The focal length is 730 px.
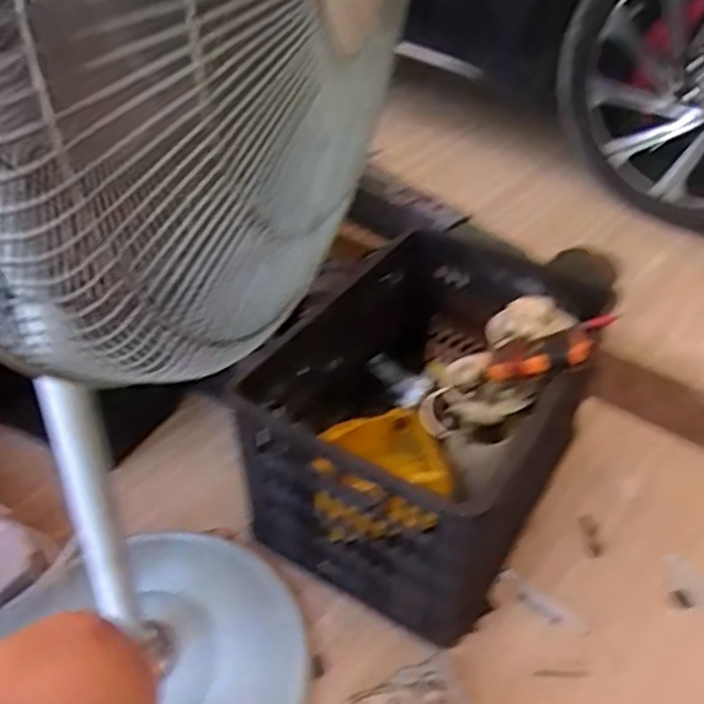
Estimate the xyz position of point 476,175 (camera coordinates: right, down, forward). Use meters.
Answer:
(0.313, -0.442, 1.829)

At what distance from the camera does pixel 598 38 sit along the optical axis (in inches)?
61.48

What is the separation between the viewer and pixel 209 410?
3.841ft

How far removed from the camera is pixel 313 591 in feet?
3.091

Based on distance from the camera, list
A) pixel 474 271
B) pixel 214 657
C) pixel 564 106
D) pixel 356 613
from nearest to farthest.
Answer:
pixel 214 657 → pixel 356 613 → pixel 474 271 → pixel 564 106

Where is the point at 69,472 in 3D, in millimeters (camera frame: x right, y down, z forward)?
(-428, 182, 1108)

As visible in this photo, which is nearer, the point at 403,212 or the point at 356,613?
the point at 356,613

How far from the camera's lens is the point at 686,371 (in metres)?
1.315

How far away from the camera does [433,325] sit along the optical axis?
1.207m

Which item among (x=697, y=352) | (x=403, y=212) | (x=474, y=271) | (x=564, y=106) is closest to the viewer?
(x=474, y=271)

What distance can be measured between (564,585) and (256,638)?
41.3 cm

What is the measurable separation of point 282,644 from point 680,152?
4.325 feet

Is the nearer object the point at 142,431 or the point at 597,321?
the point at 597,321

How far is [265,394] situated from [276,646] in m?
0.299

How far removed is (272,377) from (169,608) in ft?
0.990

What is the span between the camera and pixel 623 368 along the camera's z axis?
130.6 centimetres

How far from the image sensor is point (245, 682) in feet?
2.612

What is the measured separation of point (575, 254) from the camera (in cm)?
131.7

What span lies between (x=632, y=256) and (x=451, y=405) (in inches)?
32.87

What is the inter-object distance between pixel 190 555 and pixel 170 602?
63mm

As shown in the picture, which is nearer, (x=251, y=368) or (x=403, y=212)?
(x=251, y=368)

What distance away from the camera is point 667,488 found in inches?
42.04

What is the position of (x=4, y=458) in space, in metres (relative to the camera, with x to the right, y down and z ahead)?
(-0.517, 0.158, 1.086)
